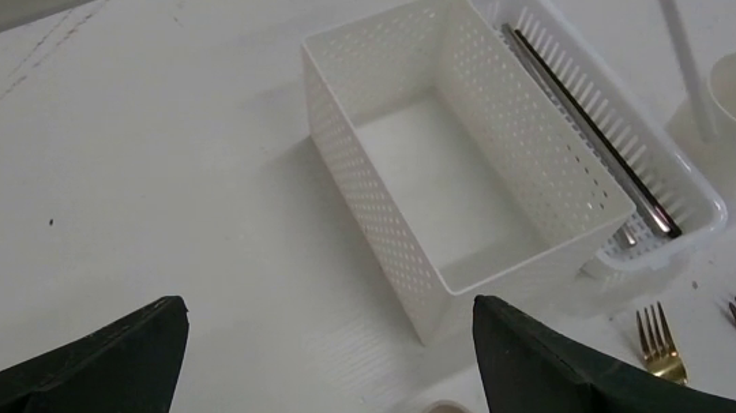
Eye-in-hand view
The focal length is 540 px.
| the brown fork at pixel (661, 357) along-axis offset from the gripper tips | 3.3 inches. |
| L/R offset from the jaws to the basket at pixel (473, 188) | 4.1 inches to the right. |
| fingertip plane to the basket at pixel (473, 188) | 8.3 inches. |
